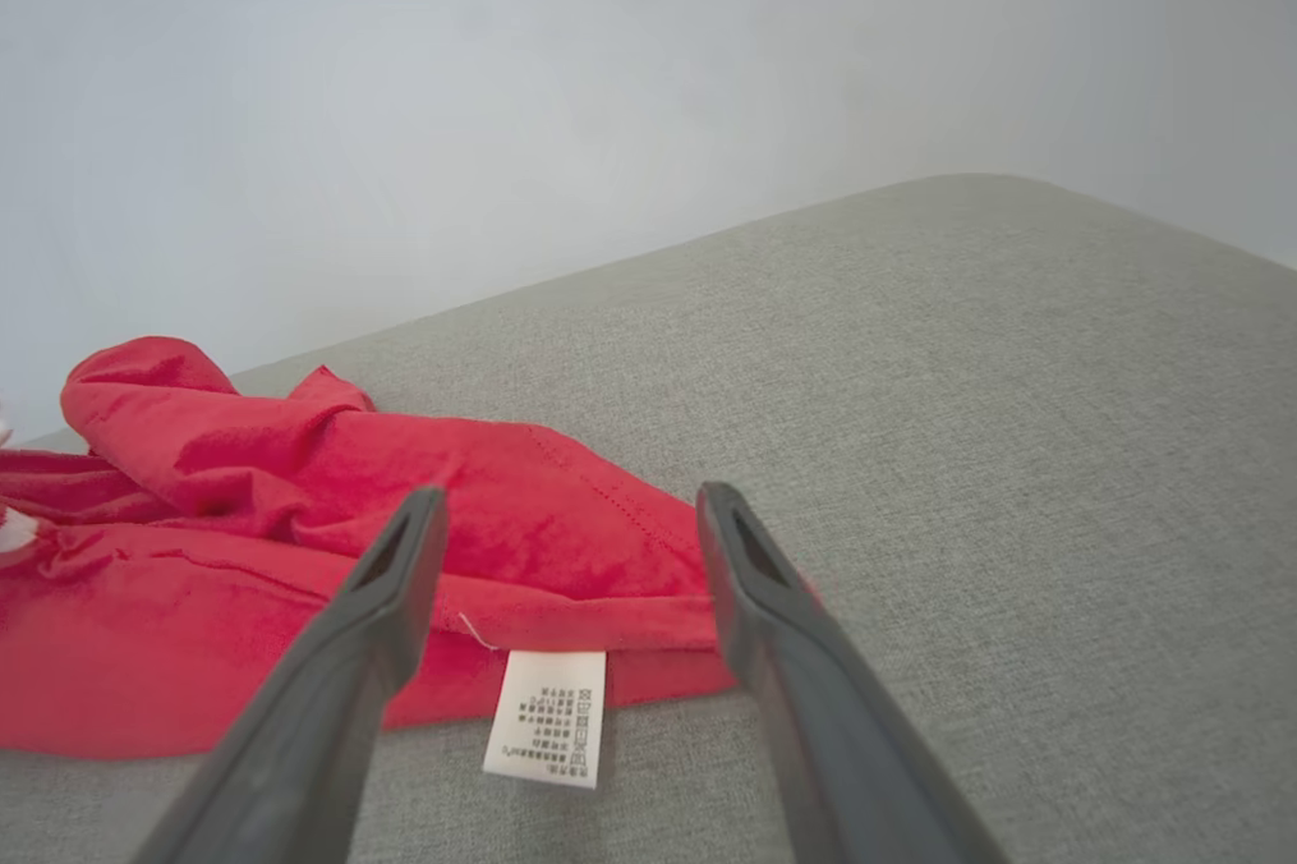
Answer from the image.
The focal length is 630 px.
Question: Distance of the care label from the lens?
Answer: About 16.1 cm

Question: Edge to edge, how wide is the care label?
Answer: About 2.8 cm

